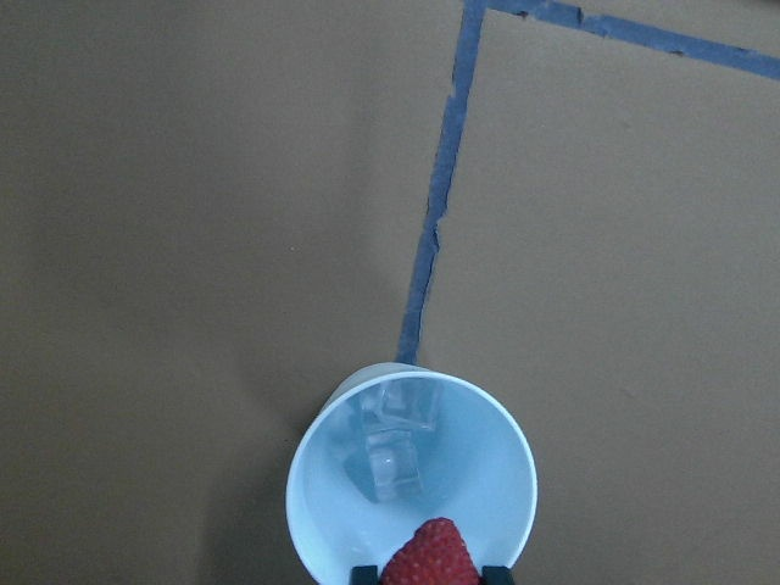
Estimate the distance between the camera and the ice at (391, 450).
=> 24.9 centimeters.
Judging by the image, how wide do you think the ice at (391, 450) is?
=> 2.0 centimeters.
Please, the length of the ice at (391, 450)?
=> 2.9 centimeters.
